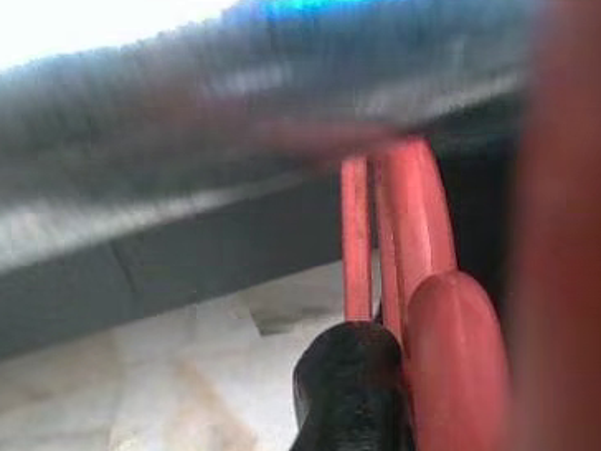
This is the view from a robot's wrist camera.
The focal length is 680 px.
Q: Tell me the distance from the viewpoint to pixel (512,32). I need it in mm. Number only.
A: 83
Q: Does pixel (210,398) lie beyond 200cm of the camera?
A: no
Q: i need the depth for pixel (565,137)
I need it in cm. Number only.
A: 7.9
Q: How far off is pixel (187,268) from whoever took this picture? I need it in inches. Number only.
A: 32.8
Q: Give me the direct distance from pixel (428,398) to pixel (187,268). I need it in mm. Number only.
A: 776
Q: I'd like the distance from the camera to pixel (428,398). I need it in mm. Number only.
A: 73
